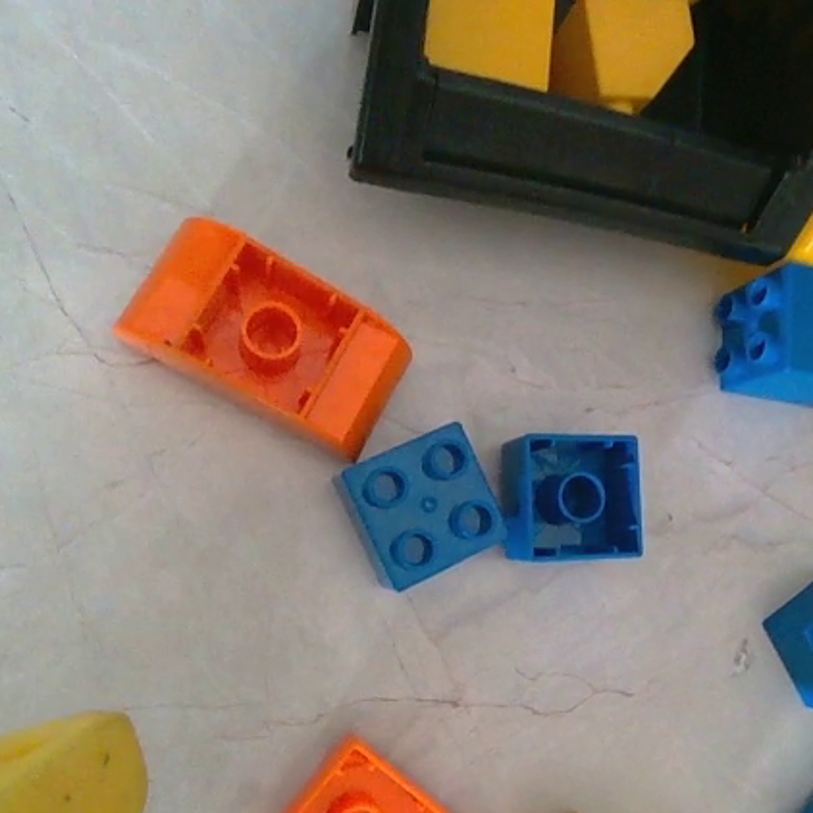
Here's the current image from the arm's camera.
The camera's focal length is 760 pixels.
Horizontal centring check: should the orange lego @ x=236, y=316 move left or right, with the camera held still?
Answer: Right.
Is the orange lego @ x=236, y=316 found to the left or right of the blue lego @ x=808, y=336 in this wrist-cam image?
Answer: Left.
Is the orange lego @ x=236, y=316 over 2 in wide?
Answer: No.
